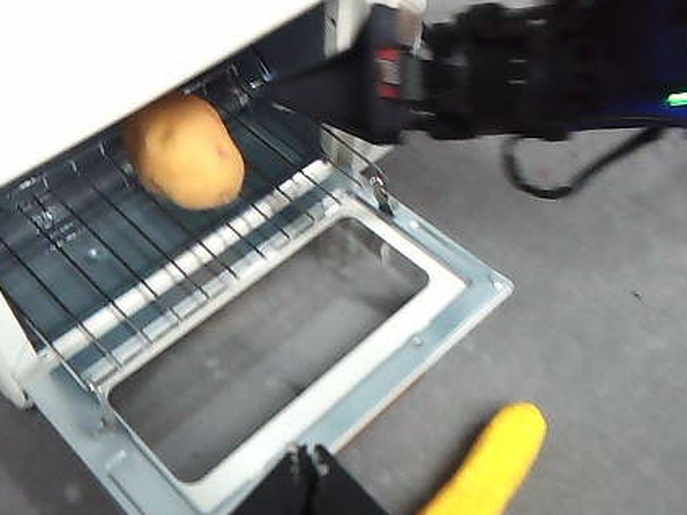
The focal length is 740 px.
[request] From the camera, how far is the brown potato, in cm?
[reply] That's 44.9 cm.
